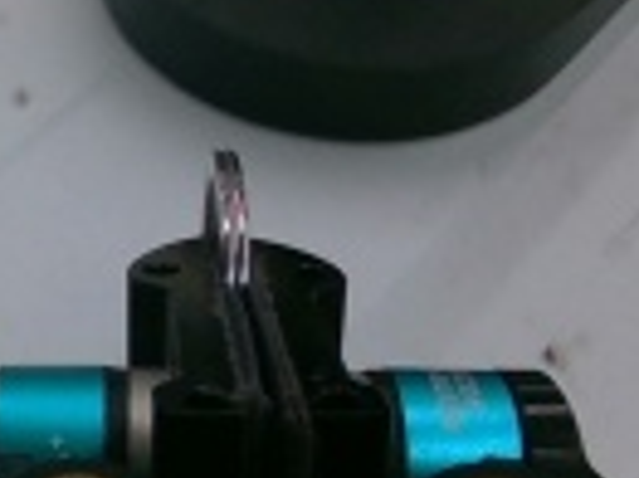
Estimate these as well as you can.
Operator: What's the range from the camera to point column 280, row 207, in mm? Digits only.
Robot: 280
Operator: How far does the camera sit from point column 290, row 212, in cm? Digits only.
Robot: 27.9
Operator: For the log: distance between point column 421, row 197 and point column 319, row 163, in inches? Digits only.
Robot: 1.1
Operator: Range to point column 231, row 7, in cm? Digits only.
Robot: 32.0
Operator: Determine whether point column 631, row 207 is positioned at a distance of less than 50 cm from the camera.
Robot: yes
